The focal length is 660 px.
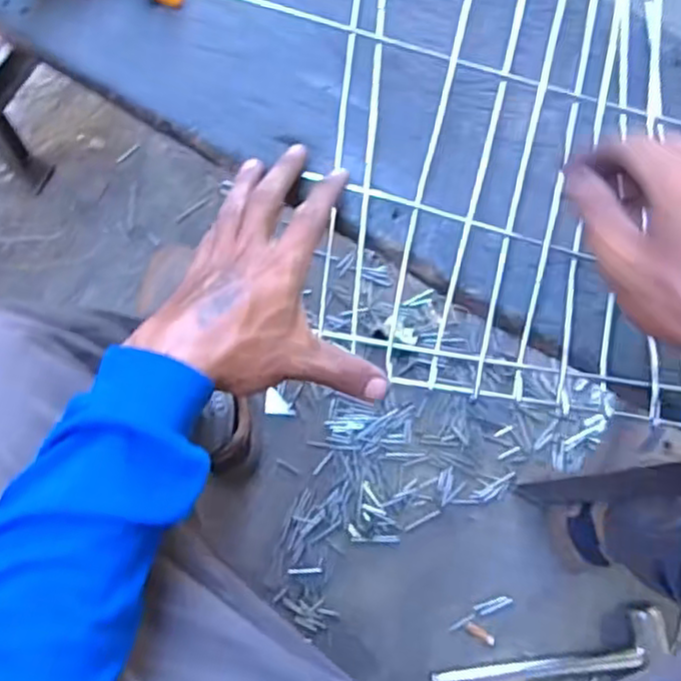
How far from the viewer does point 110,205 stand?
826 mm

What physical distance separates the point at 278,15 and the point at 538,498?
621 mm

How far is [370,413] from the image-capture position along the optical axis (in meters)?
0.829

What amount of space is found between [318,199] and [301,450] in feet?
1.528

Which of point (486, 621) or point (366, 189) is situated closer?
point (366, 189)

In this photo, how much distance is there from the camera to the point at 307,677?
15.90 inches

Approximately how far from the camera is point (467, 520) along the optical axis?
830 mm

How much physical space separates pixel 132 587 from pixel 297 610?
520 millimetres

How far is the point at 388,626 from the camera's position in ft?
2.616

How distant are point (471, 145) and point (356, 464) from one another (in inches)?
18.40

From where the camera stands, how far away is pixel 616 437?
717 mm

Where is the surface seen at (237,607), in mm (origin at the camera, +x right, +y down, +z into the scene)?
(-61, 151, 395)

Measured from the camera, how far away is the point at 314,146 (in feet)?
1.449

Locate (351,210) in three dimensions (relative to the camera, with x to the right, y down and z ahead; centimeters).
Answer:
(0.6, -8.9, 44.5)

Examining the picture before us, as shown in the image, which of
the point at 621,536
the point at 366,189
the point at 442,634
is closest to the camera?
the point at 366,189

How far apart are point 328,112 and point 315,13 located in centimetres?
8.0

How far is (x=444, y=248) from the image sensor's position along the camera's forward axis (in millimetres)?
446

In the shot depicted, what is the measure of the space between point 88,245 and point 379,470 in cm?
46.3

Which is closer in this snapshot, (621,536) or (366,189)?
(366,189)

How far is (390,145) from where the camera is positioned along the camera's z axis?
0.447 meters

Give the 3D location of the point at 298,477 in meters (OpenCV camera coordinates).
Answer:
(-0.053, 0.160, 0.813)

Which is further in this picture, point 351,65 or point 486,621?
point 486,621

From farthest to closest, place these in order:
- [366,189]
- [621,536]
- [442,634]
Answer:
[442,634]
[621,536]
[366,189]
